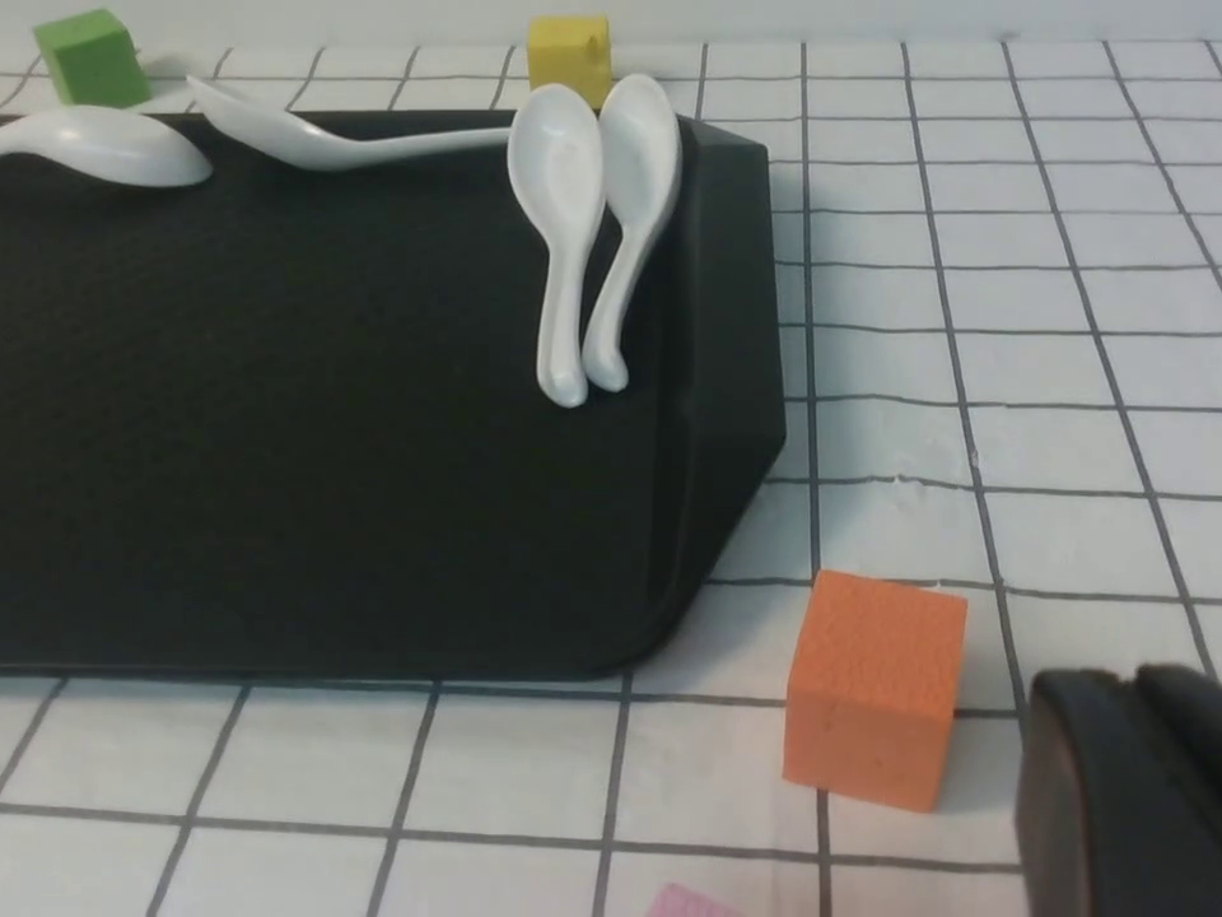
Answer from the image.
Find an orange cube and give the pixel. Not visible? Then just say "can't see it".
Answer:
x=875, y=687
